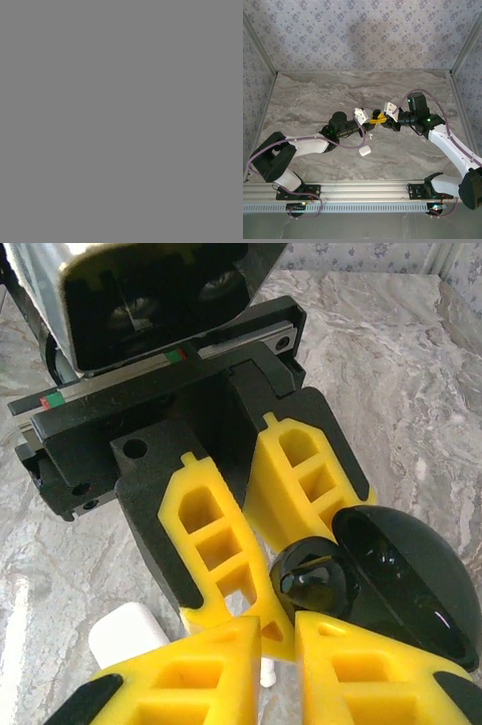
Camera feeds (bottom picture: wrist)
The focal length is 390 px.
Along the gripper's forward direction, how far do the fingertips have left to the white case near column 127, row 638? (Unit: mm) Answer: 128
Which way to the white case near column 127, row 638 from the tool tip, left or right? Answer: left
